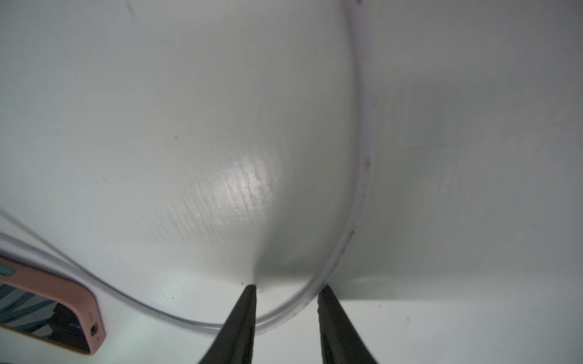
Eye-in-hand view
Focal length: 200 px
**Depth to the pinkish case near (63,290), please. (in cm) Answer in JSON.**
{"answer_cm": 12.2}

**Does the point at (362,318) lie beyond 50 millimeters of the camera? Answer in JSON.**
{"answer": true}

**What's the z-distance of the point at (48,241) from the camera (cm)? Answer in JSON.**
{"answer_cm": 11.1}

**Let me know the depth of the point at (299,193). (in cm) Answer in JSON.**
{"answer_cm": 7.4}

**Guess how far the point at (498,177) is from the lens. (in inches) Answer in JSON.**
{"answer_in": 2.4}

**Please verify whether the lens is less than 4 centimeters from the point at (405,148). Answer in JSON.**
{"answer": false}

